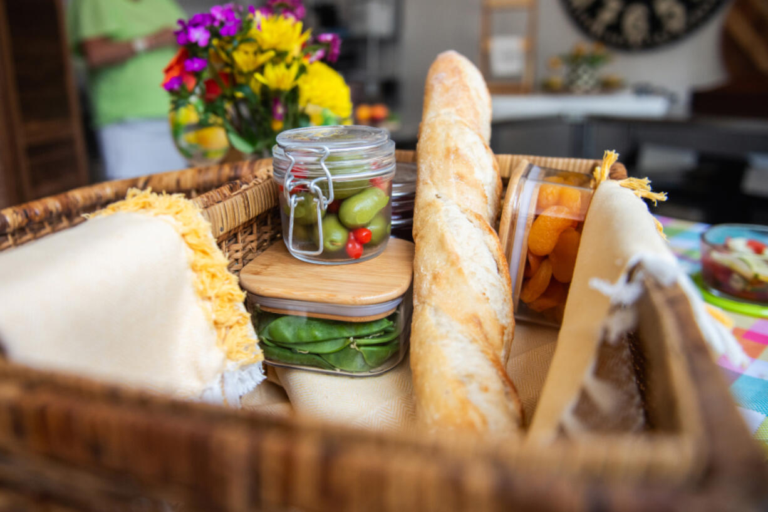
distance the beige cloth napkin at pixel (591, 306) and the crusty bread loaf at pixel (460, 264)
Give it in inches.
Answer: Roughly 5.3 inches.
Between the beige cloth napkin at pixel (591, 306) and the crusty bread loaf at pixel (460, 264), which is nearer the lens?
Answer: The beige cloth napkin.
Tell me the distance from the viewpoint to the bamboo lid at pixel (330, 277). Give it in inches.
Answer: Roughly 21.6 inches.
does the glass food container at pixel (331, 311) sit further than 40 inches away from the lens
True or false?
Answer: False.
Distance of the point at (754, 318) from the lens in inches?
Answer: Roughly 25.3 inches.
